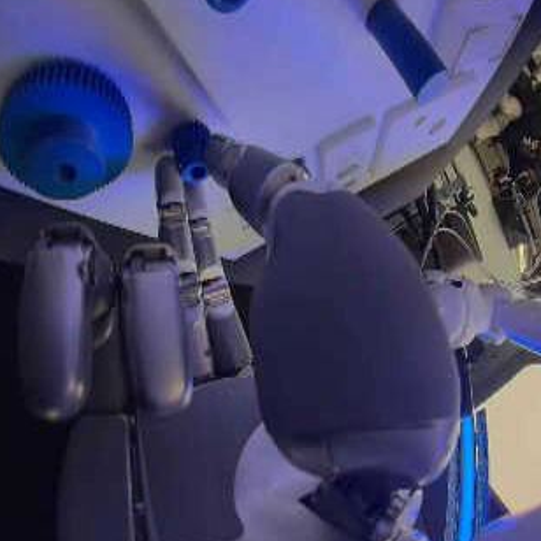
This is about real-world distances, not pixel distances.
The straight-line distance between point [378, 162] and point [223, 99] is 217 millimeters.
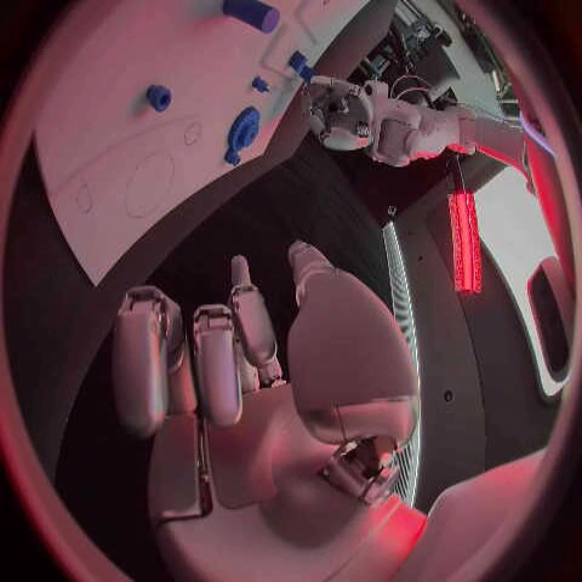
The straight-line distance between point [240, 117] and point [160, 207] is 146 millimeters.
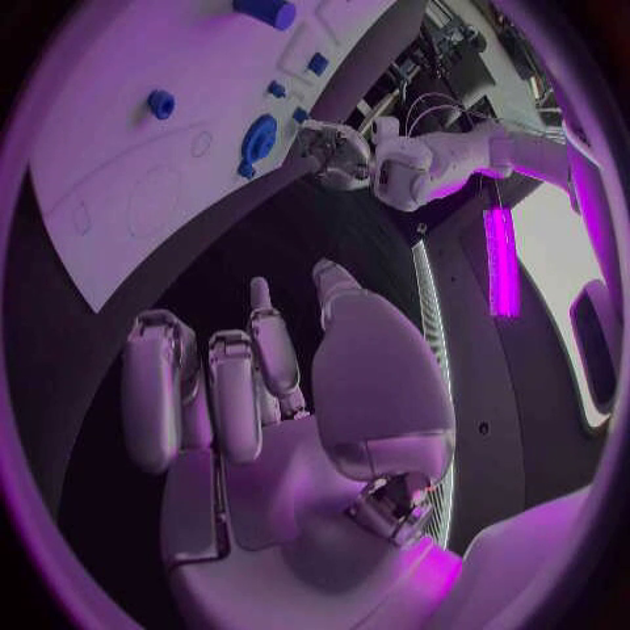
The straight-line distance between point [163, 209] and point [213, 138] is 78 millimeters.
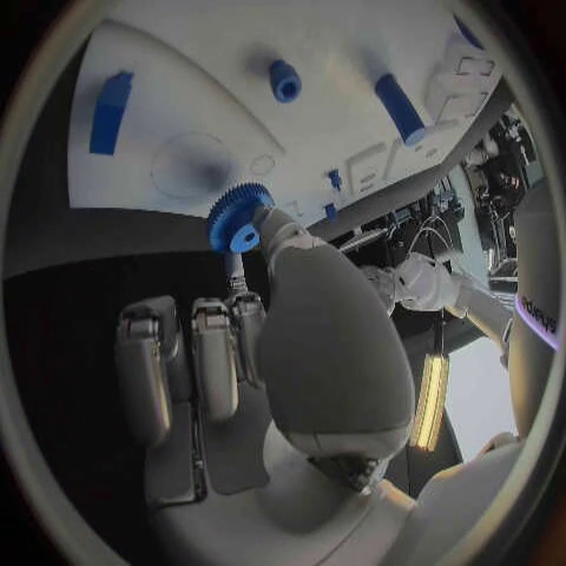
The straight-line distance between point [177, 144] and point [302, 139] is 95 millimeters.
